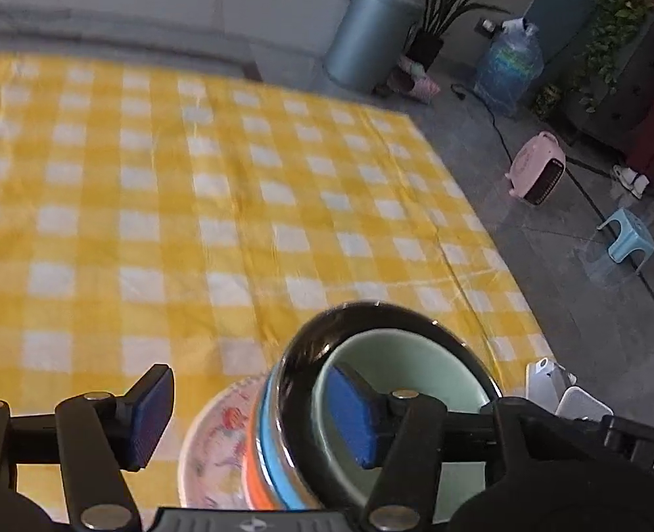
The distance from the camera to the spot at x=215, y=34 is one hundred sixty centimetres.
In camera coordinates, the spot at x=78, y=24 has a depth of one hundred thirty-one centimetres.
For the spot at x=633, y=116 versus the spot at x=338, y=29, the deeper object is the spot at x=633, y=116.
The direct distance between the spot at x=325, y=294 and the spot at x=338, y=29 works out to one hundred fifty-four centimetres.
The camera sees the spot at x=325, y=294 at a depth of forty centimetres.
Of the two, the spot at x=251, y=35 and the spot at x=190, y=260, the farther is the spot at x=251, y=35.
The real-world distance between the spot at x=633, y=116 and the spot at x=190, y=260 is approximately three hundred seven centimetres.
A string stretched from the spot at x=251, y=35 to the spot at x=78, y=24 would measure sixty-three centimetres.
